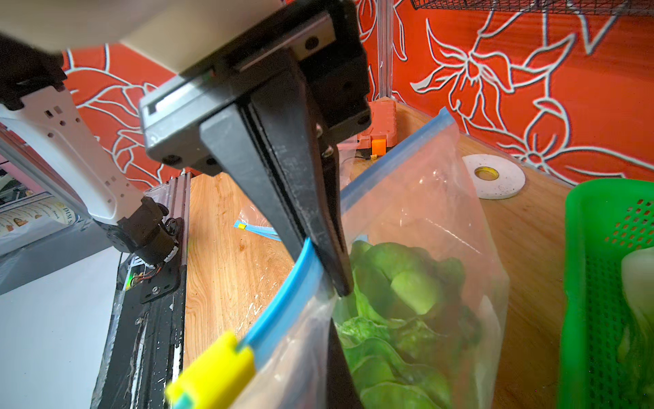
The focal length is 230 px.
Guess how far pixel [322, 378] is from the lens. I need it in millimetres. No need to be exact. Reply in plain English.

Approximately 68 millimeters.

depth of pixel [120, 330]
I need it in millimetres. No need to be exact. Reply in plain English.

I'd estimate 402 millimeters.

Check whether the distance from the camera to pixel [218, 277] exceeds 900 millimeters. Return a boolean.

false

